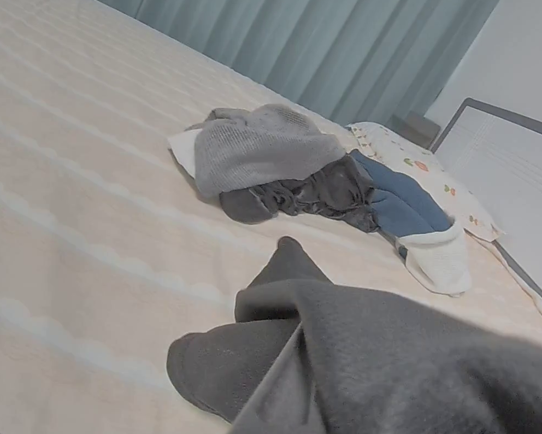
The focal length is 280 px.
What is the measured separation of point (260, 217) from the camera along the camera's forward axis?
343mm

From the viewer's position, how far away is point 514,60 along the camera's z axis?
0.826 meters

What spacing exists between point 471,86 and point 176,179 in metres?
1.479

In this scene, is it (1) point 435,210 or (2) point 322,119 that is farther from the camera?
(2) point 322,119

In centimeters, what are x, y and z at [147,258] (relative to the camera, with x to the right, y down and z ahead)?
(-10.3, 3.6, 23.6)

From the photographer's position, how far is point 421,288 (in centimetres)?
38.5

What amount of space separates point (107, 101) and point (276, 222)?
1.028 ft

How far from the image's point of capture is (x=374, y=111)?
1506 mm

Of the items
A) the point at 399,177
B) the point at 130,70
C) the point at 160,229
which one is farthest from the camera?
the point at 130,70

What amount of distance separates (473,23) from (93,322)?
1.950m

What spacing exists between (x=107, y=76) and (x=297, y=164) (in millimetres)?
397

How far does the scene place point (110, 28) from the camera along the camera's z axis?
0.728 m

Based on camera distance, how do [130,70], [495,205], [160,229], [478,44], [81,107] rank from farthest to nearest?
[478,44]
[495,205]
[130,70]
[81,107]
[160,229]

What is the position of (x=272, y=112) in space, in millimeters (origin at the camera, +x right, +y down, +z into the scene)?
(-1, -146, 386)

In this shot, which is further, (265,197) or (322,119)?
(322,119)

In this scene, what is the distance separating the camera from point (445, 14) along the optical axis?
3.643ft

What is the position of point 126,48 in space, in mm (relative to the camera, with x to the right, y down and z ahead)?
(-396, -410, 635)

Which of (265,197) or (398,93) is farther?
(398,93)

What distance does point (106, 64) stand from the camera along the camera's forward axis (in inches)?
19.48

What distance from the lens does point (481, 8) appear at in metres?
1.044

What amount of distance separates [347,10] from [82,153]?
1.431 metres

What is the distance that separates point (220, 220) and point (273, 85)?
4.245ft

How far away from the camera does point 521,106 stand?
0.752 m
